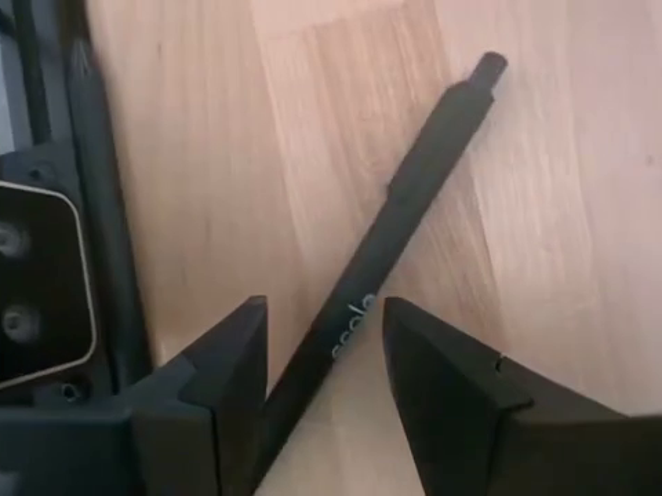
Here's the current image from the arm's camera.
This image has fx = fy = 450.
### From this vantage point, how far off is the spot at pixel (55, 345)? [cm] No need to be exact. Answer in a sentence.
The range from the camera to the spot at pixel (55, 345) is 9 cm.

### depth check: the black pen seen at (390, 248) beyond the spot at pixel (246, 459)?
yes

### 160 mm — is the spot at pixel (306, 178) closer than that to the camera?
yes

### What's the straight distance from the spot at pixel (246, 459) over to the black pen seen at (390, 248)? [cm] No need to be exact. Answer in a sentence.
The estimated distance from the black pen seen at (390, 248) to the spot at pixel (246, 459) is 6 cm.

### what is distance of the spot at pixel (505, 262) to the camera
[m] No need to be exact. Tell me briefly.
The spot at pixel (505, 262) sits 0.11 m from the camera.

